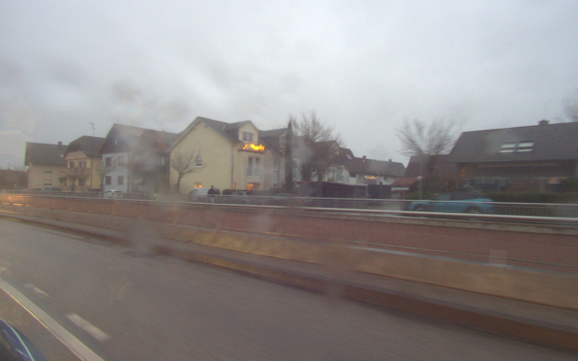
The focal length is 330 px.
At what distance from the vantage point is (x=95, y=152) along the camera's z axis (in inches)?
2082

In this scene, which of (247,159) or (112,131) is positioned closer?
(247,159)

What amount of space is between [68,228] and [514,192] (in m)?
23.5

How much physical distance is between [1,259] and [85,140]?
55721 mm

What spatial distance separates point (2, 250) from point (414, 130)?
14.8m

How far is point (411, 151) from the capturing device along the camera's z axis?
1542 centimetres

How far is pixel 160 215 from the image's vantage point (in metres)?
9.99

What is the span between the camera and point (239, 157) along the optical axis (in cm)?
3476

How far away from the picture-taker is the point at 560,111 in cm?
1218

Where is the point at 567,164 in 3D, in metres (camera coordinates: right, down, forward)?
(23.14, -1.26, 27.63)

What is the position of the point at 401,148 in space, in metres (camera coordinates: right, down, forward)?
(5.38, -1.48, 15.70)

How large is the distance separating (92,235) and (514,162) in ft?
103

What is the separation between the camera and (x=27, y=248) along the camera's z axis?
27.7 ft

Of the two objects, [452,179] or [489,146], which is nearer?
[452,179]

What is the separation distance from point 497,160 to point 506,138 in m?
4.73

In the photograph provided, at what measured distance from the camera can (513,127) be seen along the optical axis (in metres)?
33.3

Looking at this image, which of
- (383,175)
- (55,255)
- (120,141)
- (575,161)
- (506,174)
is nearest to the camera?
(55,255)

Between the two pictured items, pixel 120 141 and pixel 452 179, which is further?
pixel 120 141

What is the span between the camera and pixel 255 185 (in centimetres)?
3570

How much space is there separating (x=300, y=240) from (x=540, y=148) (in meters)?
24.6

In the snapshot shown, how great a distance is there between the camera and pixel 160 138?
47.6m

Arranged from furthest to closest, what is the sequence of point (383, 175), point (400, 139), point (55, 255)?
point (383, 175), point (400, 139), point (55, 255)

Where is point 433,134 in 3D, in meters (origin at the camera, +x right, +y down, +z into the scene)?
(6.45, -1.99, 14.68)
